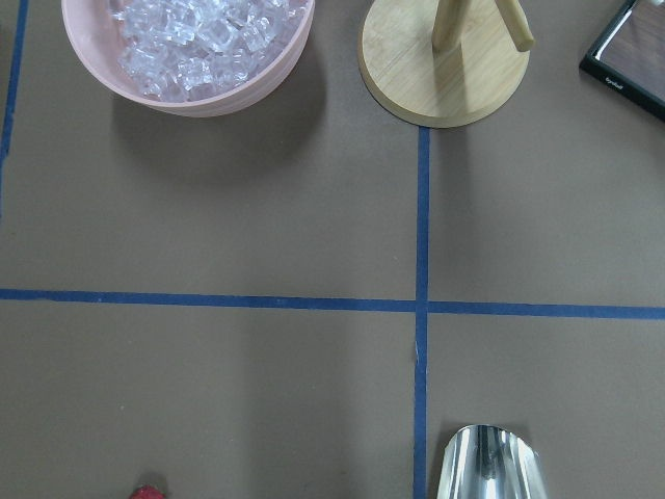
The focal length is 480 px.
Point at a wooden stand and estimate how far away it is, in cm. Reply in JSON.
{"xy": [442, 61], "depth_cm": 42.2}
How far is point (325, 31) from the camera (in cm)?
44.9
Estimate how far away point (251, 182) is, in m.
0.44
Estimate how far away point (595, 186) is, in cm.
40.9
